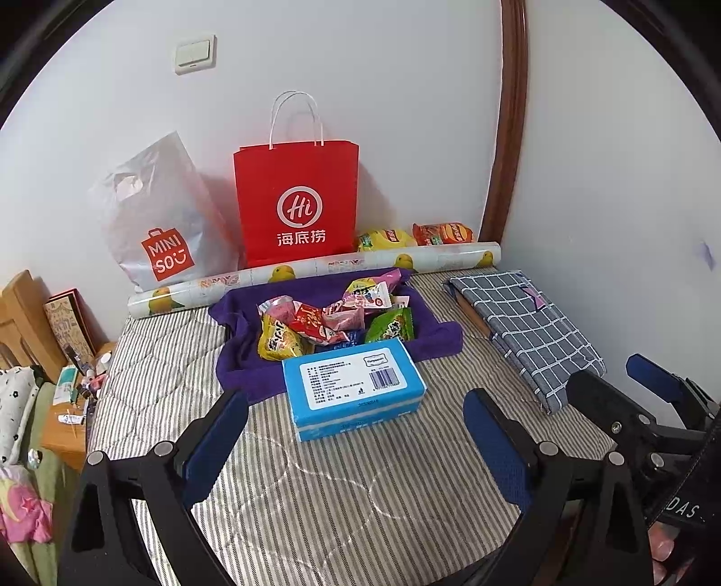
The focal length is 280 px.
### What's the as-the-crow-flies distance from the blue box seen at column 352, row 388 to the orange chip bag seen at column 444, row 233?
54.0cm.

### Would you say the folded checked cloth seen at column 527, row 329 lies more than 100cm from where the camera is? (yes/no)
No.

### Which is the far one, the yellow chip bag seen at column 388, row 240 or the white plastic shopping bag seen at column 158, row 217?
The yellow chip bag.

